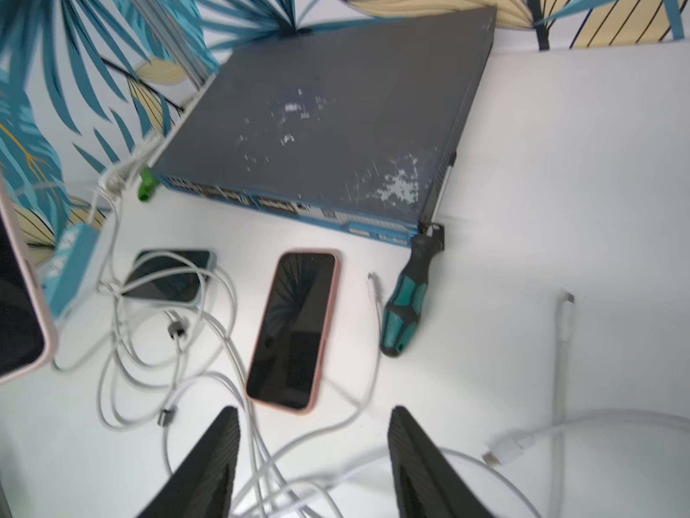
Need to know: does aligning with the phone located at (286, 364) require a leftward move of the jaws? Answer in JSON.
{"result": true}

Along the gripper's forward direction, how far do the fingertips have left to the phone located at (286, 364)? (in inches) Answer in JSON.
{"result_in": 5.6}

